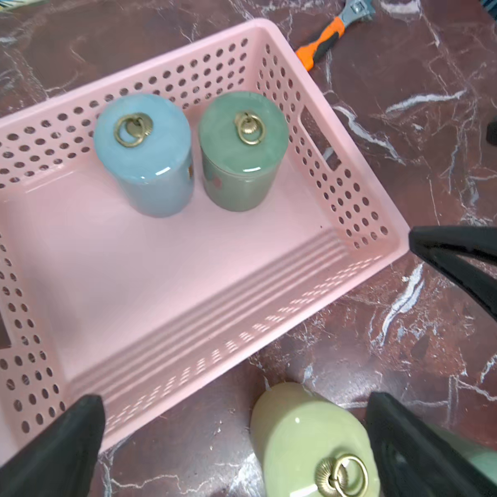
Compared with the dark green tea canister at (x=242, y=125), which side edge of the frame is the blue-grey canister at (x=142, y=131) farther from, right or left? right
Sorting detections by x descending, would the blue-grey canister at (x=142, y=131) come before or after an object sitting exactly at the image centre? after
